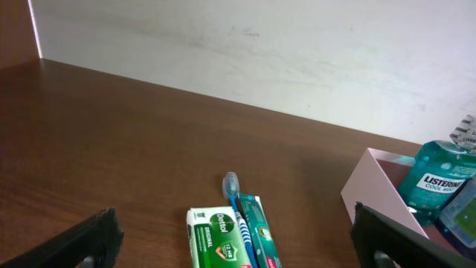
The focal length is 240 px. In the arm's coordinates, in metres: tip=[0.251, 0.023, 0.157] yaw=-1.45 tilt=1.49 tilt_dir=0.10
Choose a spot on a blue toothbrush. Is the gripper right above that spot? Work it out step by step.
Blue toothbrush: pixel (230, 186)
Where the gripper would land: below the picture
Error right in the picture ≈ 0.021 m
Error up in the picture ≈ 0.183 m
Picture right, in the arm's axes = (cos(yaw), sin(yaw)) = (cos(-1.45), sin(-1.45)) = (0.121, -0.993)
Picture up, in the arm's axes = (-sin(yaw), cos(yaw)) = (0.993, 0.121)
Move = error right * picture right + error up * picture up = 0.021 * (0.121, -0.993) + 0.183 * (0.993, 0.121) = (0.184, 0.001) m
Target = tip + move = (0.251, 0.023) + (0.184, 0.001) = (0.435, 0.024) m
Length of the move = sqrt(0.184^2 + 0.001^2) = 0.184 m
Lined up (within 0.02 m)? 0.184 >= 0.02, so no
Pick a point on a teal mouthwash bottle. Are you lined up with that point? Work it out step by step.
Teal mouthwash bottle: pixel (443, 167)
Where the gripper would land: below the picture
Error right in the picture ≈ 0.277 m
Error up in the picture ≈ 0.172 m
Picture right, in the arm's axes = (cos(yaw), sin(yaw)) = (cos(-1.45), sin(-1.45)) = (0.121, -0.993)
Picture up, in the arm's axes = (-sin(yaw), cos(yaw)) = (0.993, 0.121)
Move = error right * picture right + error up * picture up = 0.277 * (0.121, -0.993) + 0.172 * (0.993, 0.121) = (0.204, -0.254) m
Target = tip + move = (0.251, 0.023) + (0.204, -0.254) = (0.455, -0.231) m
Length of the move = sqrt(0.204^2 + (-0.254)^2) = 0.326 m
Lined up (within 0.02 m)? 0.326 >= 0.02, so no
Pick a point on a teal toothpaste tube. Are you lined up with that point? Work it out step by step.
Teal toothpaste tube: pixel (263, 244)
Where the gripper would land: below the picture
Error right in the picture ≈ 0.061 m
Error up in the picture ≈ 0.100 m
Picture right, in the arm's axes = (cos(yaw), sin(yaw)) = (cos(-1.45), sin(-1.45)) = (0.121, -0.993)
Picture up, in the arm's axes = (-sin(yaw), cos(yaw)) = (0.993, 0.121)
Move = error right * picture right + error up * picture up = 0.061 * (0.121, -0.993) + 0.100 * (0.993, 0.121) = (0.107, -0.048) m
Target = tip + move = (0.251, 0.023) + (0.107, -0.048) = (0.358, -0.025) m
Length of the move = sqrt(0.107^2 + (-0.048)^2) = 0.117 m
Lined up (within 0.02 m)? 0.117 >= 0.02, so no
